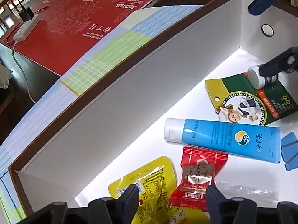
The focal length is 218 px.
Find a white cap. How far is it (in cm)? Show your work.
Position in the image: (174, 130)
Edge pixels: (172, 141), (175, 119)
Size in pixels = sqrt((175 - 172)**2 + (141 - 119)**2) = 22 px
Actual size ~ 2.7 cm
Distance = focal length * actual size / size in pixels = 218 * 2.7 / 22 = 26.8 cm
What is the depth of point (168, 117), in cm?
26.1
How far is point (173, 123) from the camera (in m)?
0.25
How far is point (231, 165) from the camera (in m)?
0.25
